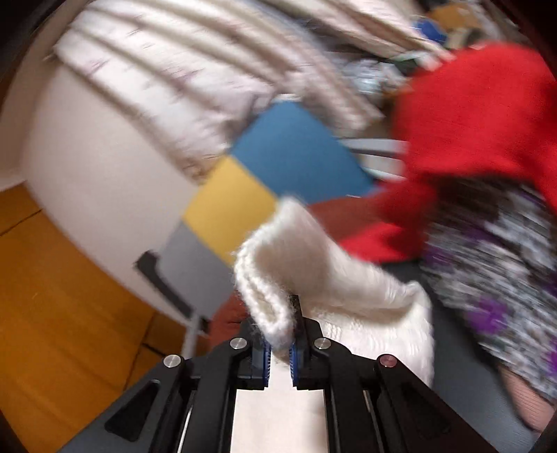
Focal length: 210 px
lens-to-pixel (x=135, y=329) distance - 112.4cm.
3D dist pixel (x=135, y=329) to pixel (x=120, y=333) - 12.7cm.
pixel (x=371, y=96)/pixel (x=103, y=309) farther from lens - Pixel (x=103, y=309).
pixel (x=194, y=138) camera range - 90.1cm.
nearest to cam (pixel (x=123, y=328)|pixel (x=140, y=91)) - Pixel (x=140, y=91).
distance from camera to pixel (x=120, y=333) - 100.3cm.
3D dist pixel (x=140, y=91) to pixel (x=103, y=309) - 131.3cm.
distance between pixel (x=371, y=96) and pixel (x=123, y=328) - 199.7cm.
